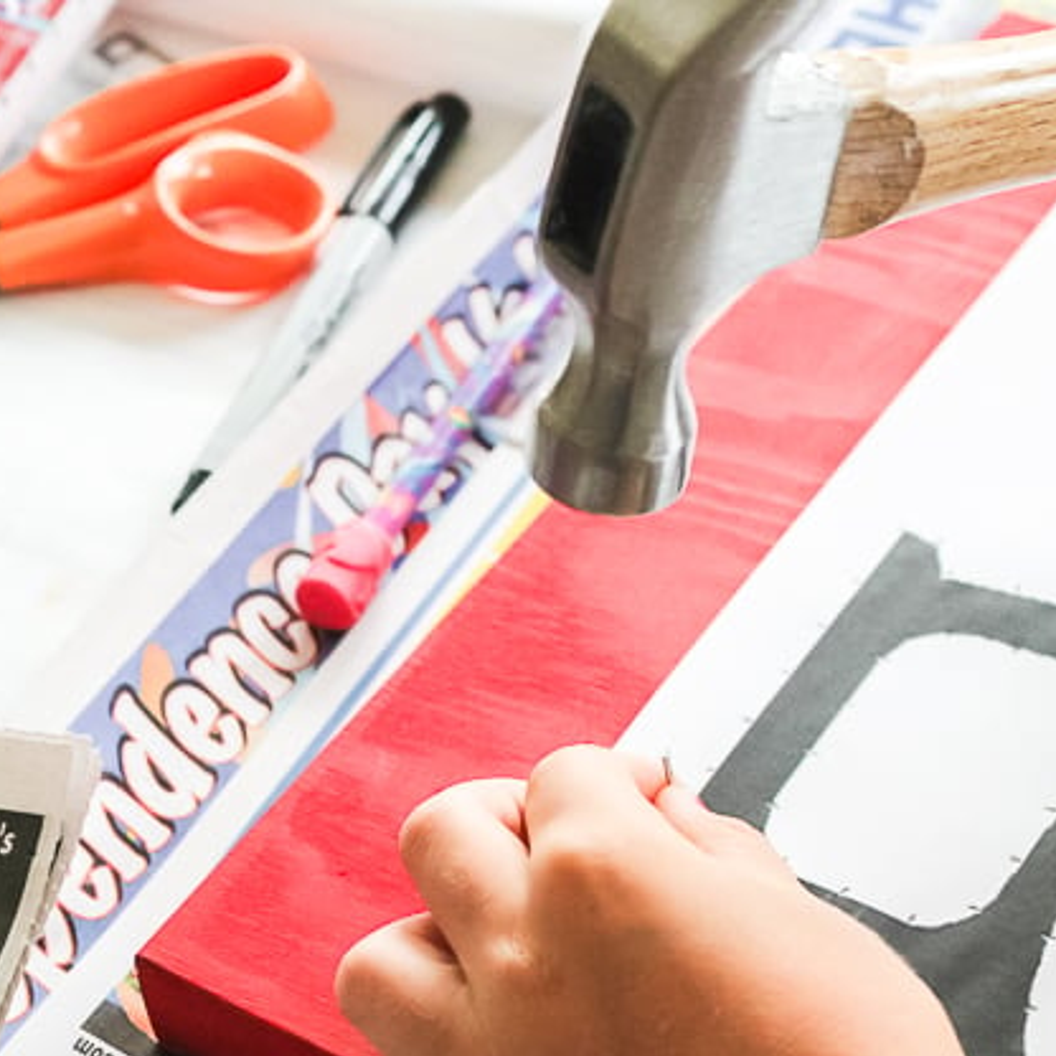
What's the depth of the black marker located at column 343, row 267 in this frame? A rough figure will do.
761 millimeters
Can you tell if the red painted wood board located at column 557, row 658 is more than 1000 millimeters away from the camera?
no
Would you say pixel column 701, row 572 sits under 1000 millimeters away from the camera?
yes
Roughly how far is the black marker located at column 343, row 267 from pixel column 610, row 904 in the actual scene? A rough figure will do.
254 millimeters
In this picture, how far from the camera is pixel column 478, row 897? A rough figure will do.
579 millimeters
